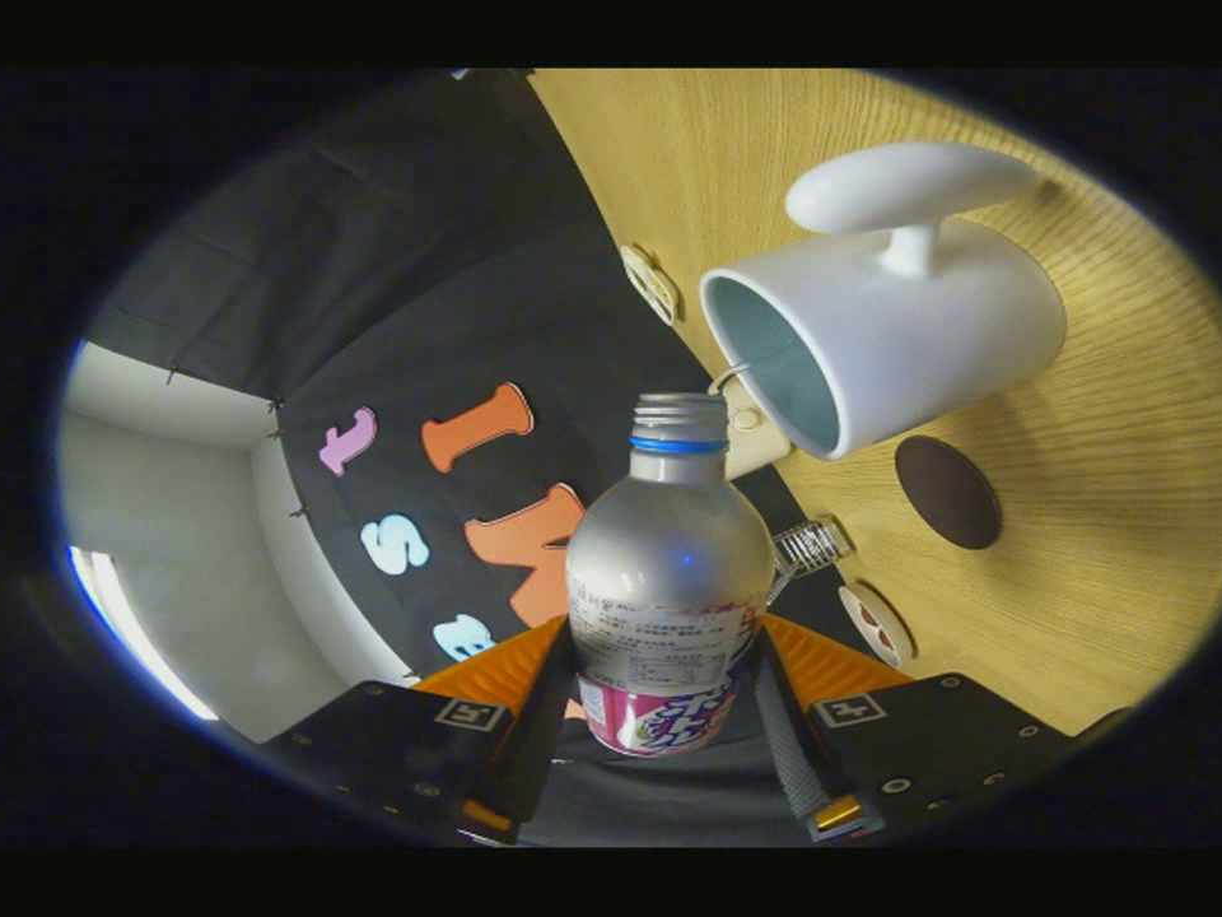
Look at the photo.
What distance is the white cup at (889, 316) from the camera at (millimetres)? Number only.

78

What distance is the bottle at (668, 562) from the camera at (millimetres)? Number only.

99

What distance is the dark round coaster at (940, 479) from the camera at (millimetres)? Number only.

203

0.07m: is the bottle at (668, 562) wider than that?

no

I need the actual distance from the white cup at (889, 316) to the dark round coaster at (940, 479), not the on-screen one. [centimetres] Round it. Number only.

18

